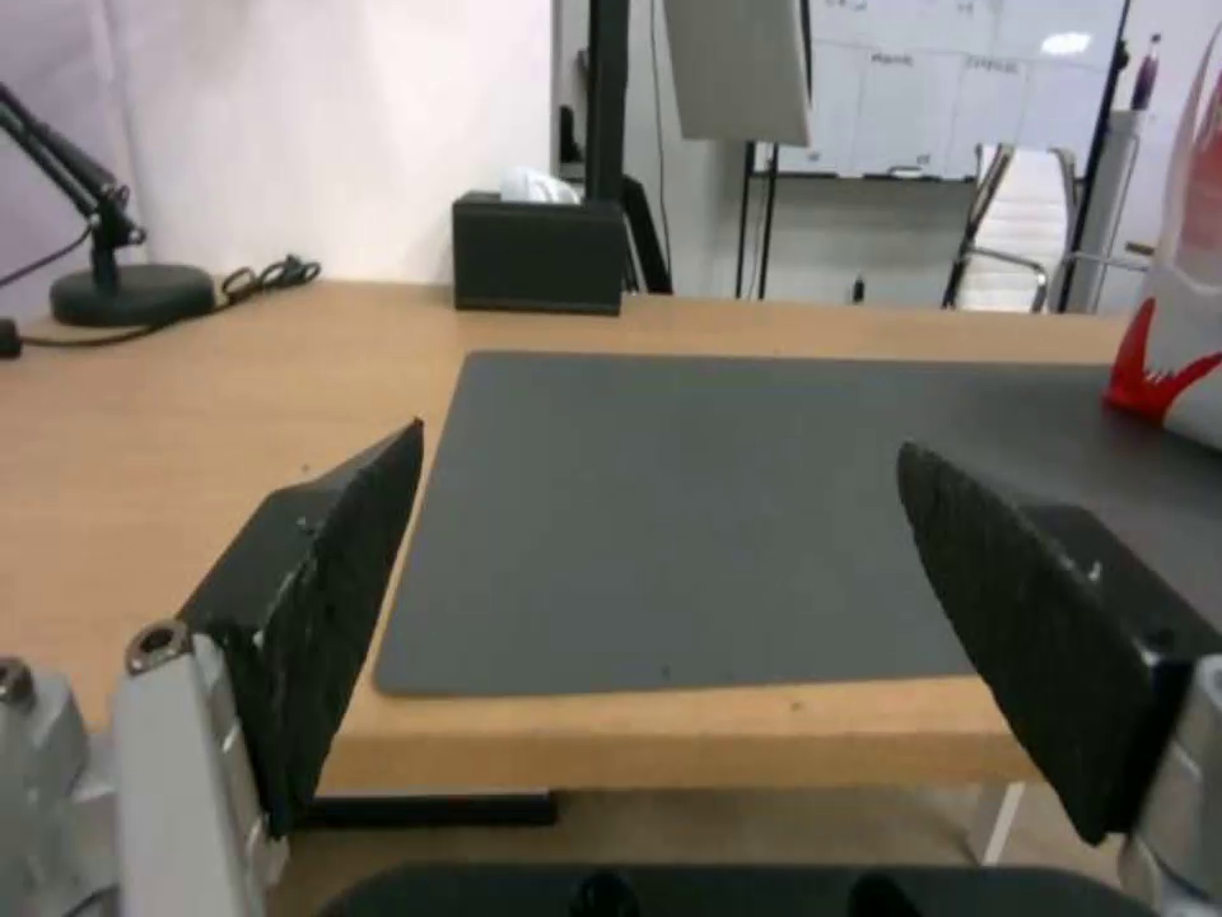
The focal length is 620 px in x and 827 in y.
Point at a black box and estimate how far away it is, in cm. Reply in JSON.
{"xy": [523, 256], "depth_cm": 72.3}
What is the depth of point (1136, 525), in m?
0.40
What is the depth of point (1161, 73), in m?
2.78
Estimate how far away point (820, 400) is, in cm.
54.8
